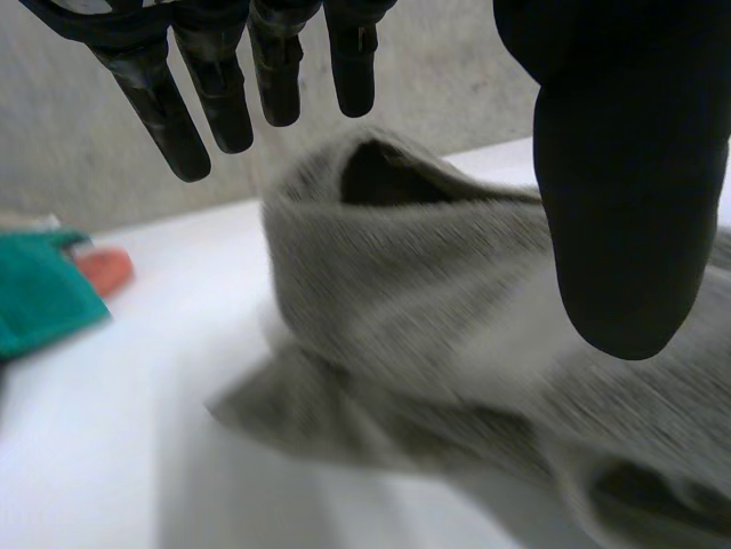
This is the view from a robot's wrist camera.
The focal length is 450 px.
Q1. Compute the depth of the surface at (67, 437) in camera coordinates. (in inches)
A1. 9.6

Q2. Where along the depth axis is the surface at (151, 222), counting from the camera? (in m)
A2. 0.649

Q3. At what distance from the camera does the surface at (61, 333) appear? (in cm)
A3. 32.7

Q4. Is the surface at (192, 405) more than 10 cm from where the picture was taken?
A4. Yes

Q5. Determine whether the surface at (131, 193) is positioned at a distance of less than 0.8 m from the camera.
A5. Yes

